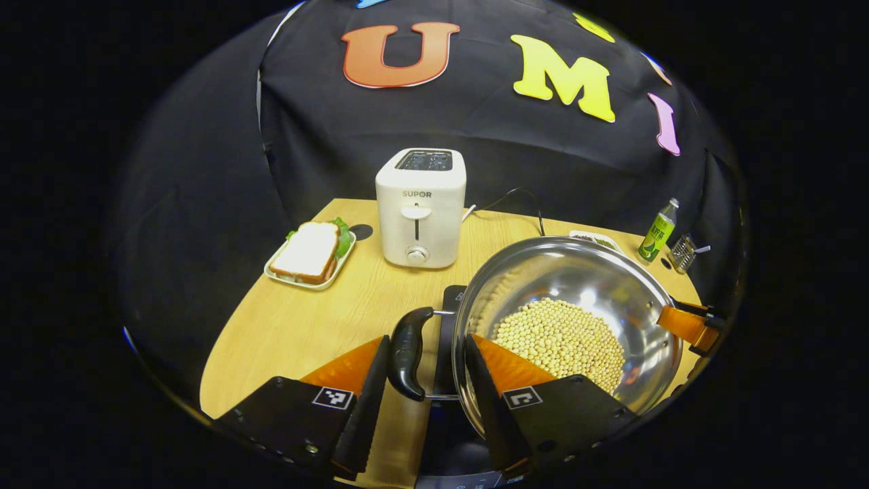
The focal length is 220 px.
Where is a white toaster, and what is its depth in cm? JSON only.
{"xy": [421, 178], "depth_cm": 23.5}
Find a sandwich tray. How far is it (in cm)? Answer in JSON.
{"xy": [282, 279], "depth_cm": 26.5}
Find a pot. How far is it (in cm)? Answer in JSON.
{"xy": [559, 267], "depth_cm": 21.0}
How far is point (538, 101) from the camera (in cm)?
39.1
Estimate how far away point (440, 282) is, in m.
0.30
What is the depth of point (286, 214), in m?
0.55
